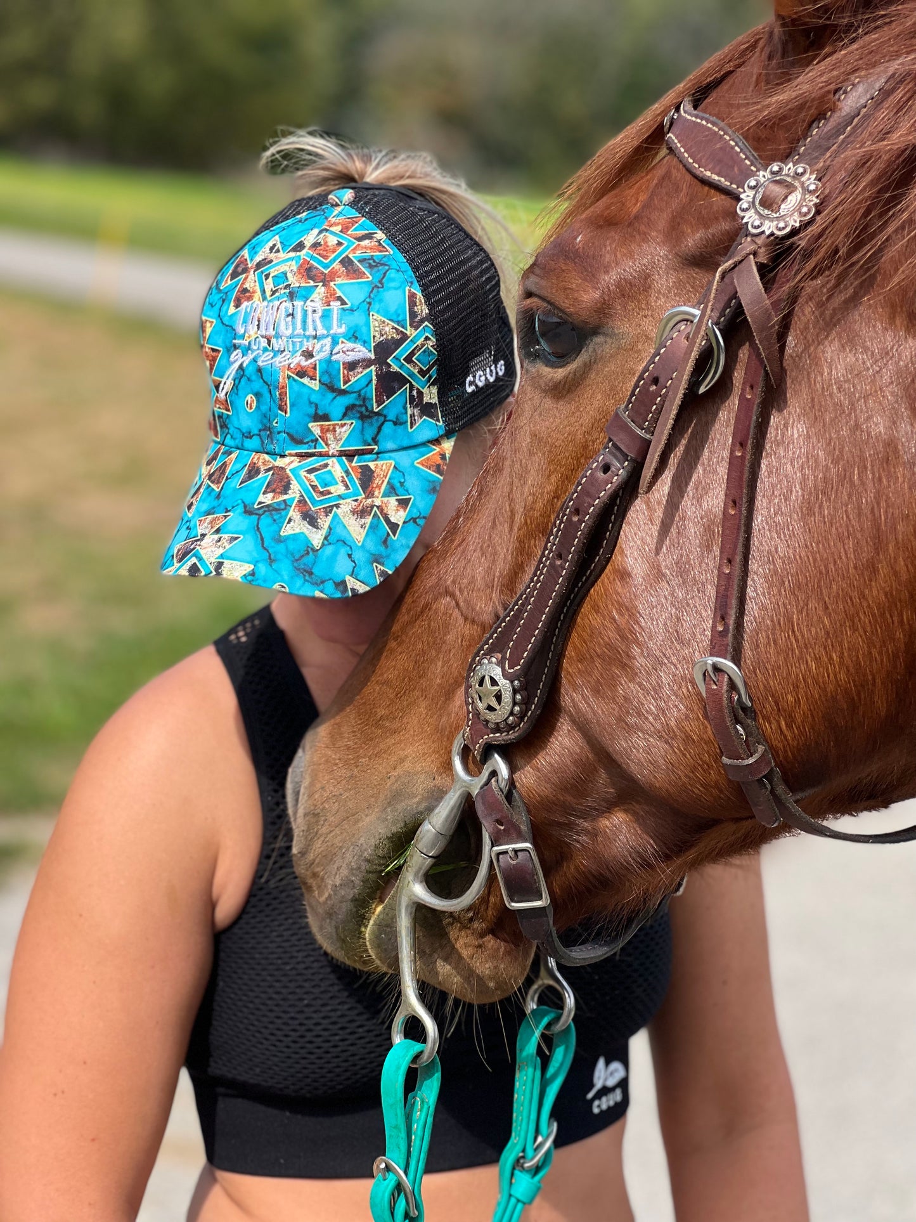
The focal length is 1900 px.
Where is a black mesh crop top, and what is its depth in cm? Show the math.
Location: (337, 1013)
Edges: (220, 642), (499, 1155)
Apparent size = √((499 - 220)² + (1155 - 642)²) = 584 px
True size ≈ 38.2 cm
Depth = focal length × true size / apparent size = 1900 × 38.2 / 584 = 124.3 cm
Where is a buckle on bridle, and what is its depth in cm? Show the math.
Location: (710, 336)
Edges: (672, 308), (721, 375)
Apparent size = √((721 - 672)² + (375 - 308)²) = 83 px
True size ≈ 4.5 cm
Depth = focal length × true size / apparent size = 1900 × 4.5 / 83 = 103.0 cm
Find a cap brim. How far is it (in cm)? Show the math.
Location: (305, 516)
Edges: (174, 538), (435, 496)
Apparent size = √((435 - 174)² + (538 - 496)²) = 264 px
True size ≈ 16.4 cm
Depth = focal length × true size / apparent size = 1900 × 16.4 / 264 = 118.0 cm
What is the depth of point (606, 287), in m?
1.064
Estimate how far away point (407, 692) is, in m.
1.184
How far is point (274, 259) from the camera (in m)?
1.197
